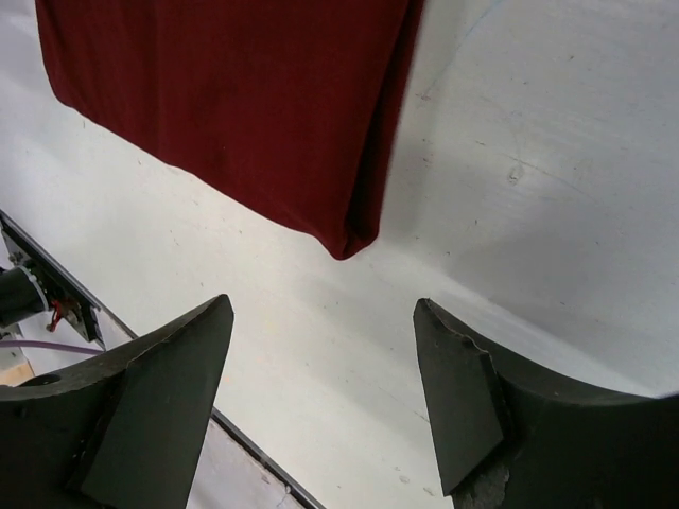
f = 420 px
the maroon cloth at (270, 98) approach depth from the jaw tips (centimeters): 7.0
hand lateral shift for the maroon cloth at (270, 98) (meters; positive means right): -0.021
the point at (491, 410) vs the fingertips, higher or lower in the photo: lower
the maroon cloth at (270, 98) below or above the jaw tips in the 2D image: above
